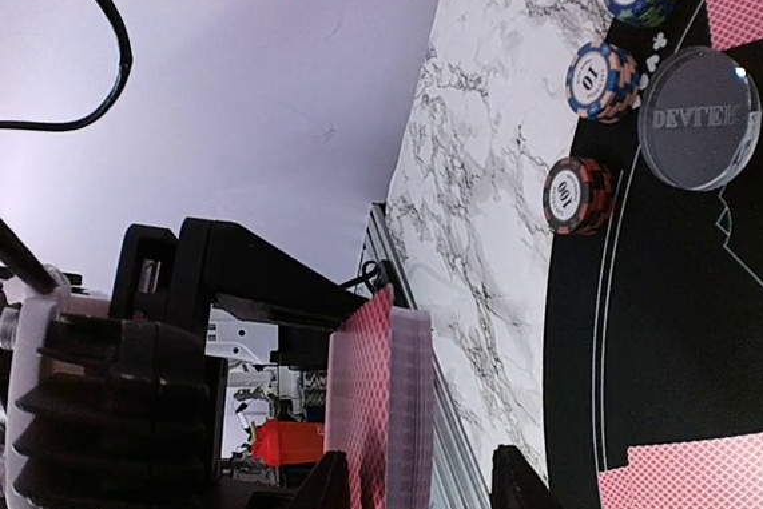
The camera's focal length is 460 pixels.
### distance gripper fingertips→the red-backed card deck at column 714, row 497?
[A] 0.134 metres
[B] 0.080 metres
A

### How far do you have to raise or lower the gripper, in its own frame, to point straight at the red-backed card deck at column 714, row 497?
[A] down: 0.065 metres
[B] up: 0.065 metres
A

